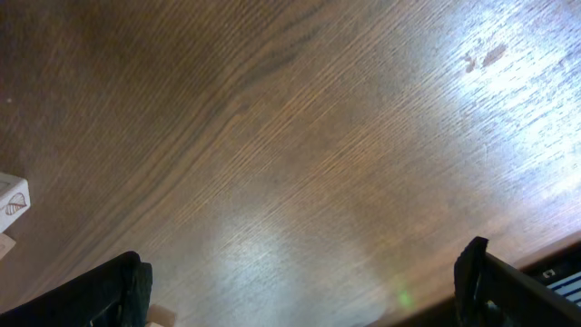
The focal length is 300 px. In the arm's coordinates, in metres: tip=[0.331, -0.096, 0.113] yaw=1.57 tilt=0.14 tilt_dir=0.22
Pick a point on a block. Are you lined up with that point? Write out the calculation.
Block: pixel (14, 196)
Spot straight below the gripper: (283, 116)
Offset right in the picture ≈ -0.197 m
Offset up in the picture ≈ -0.055 m
Picture right, in the arm's axes = (cos(yaw), sin(yaw)) = (cos(1.57), sin(1.57)) = (0.001, 1.000)
Picture up, in the arm's axes = (-sin(yaw), cos(yaw)) = (-1.000, 0.001)
Move = offset right * picture right + offset up * picture up = -0.197 * (0.001, 1.000) + (-0.055) * (-1.000, 0.001) = (0.055, -0.197) m
New position = tip + move = (0.331, -0.096) + (0.055, -0.197) = (0.386, -0.293) m
Distance to move = sqrt(0.055^2 + (-0.197)^2) = 0.205 m
Lined up (within 0.02 m)? 0.205 >= 0.02, so no
